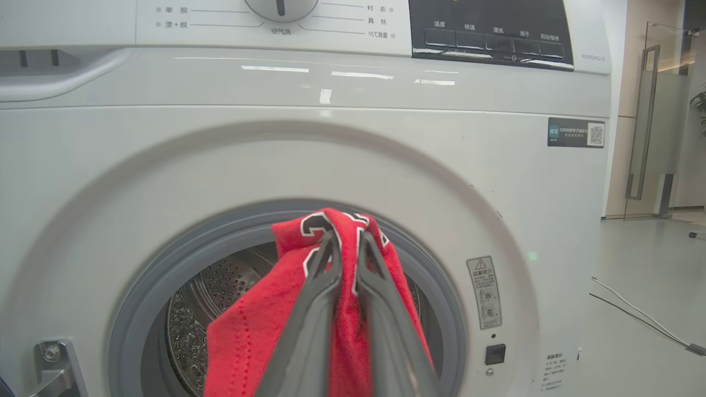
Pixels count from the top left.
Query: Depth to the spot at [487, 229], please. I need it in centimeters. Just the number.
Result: 23.5
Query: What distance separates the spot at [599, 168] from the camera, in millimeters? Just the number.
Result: 240
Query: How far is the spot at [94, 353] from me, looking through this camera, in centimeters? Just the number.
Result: 20.5
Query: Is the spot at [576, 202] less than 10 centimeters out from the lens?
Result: no
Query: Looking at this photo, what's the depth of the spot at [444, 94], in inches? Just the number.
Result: 8.3
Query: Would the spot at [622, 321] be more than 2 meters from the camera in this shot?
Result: no
